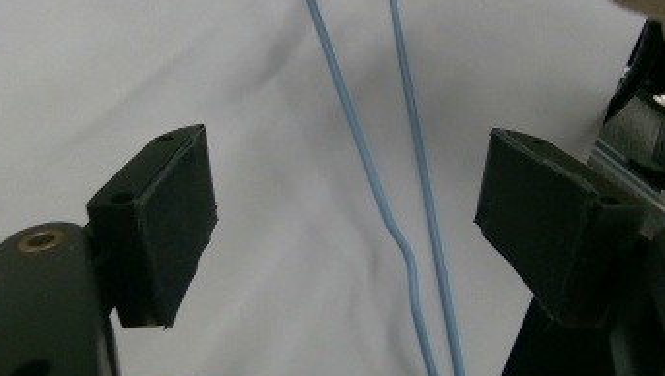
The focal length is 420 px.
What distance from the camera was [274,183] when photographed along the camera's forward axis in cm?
21.0

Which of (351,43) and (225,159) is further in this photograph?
(351,43)

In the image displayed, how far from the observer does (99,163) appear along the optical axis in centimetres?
18.9

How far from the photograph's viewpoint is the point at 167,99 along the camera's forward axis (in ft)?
0.696

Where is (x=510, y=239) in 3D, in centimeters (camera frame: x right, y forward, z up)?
(4.3, 10.2, -1.2)

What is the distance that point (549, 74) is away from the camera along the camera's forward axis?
0.303 metres

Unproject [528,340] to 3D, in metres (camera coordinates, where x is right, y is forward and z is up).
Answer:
(0.100, 0.215, -0.078)

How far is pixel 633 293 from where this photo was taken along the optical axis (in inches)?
2.93

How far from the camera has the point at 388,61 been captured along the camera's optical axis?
267 millimetres

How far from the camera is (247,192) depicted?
20.4 centimetres

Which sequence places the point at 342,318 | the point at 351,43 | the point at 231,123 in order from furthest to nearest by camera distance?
1. the point at 351,43
2. the point at 231,123
3. the point at 342,318

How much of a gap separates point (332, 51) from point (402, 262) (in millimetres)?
134

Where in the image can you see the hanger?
(441, 371)

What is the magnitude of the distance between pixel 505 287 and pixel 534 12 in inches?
8.83

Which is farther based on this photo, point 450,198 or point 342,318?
point 450,198

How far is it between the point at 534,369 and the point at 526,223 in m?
0.149

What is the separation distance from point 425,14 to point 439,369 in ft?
0.748

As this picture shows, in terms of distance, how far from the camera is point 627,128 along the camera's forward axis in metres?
1.259
